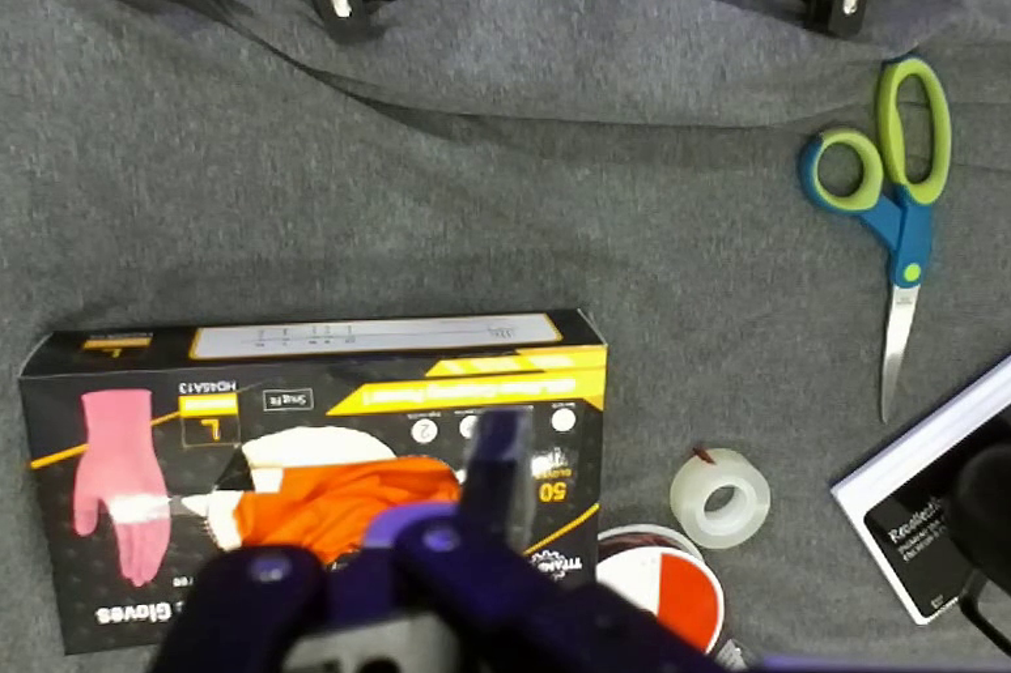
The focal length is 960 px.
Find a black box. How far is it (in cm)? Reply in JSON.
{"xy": [370, 390], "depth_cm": 41.7}
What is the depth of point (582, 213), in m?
0.470
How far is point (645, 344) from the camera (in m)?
0.517
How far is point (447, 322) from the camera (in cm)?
46.5
